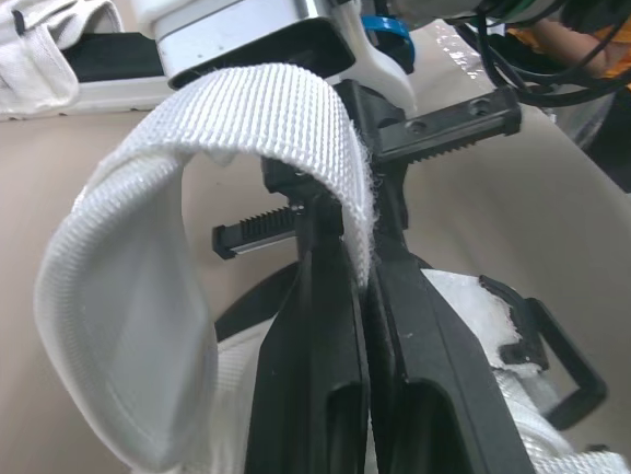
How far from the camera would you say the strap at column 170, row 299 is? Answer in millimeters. 82 millimeters from the camera.
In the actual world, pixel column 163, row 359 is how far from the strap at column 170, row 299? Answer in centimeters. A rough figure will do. It comes to 1 centimeter.
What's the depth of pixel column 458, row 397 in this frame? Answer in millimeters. Approximately 57 millimeters.
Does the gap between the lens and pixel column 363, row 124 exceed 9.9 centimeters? yes
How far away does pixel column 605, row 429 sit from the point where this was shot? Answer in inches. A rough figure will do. 5 inches or so.
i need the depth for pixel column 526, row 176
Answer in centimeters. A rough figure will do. Pixel column 526, row 176 sits about 24 centimeters away.
